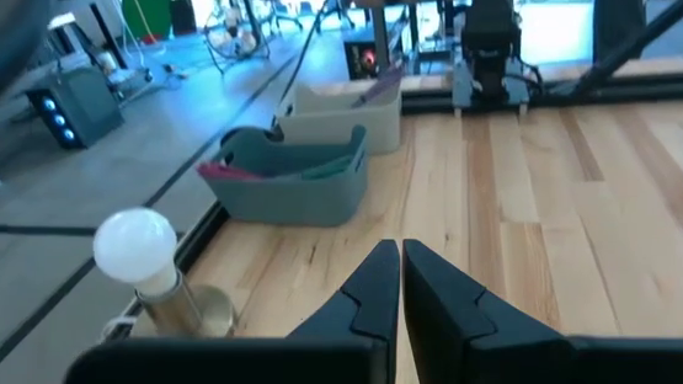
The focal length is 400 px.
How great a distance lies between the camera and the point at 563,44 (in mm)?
2790

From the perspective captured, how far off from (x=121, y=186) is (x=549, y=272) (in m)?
2.670

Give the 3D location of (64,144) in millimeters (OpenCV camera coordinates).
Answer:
(-2152, -370, 3204)

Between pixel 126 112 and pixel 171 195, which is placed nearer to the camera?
pixel 171 195

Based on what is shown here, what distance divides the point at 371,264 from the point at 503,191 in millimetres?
461

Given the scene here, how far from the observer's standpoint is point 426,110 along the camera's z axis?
28.46 inches

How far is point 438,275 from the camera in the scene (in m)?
0.081

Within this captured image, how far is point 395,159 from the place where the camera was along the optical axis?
2.025 ft

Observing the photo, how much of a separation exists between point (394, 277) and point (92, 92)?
380.6 cm

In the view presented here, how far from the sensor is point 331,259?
1.526ft

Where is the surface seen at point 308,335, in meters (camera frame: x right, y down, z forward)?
(-0.005, 0.021, 0.059)

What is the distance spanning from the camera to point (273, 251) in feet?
1.625

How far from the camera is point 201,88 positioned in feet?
12.694

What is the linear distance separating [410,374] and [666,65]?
0.721m

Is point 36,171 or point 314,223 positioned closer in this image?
point 314,223

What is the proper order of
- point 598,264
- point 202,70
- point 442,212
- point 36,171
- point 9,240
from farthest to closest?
point 202,70 > point 36,171 > point 9,240 > point 442,212 > point 598,264

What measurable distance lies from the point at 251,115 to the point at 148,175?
87.8cm

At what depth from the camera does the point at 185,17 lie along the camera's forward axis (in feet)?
15.818

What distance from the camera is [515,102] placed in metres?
0.650

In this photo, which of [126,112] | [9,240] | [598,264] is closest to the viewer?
[598,264]

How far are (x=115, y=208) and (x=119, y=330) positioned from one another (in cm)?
218.4

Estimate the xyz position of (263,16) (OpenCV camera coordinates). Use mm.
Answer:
(-845, -1926, 4410)

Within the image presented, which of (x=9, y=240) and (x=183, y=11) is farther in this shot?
(x=183, y=11)
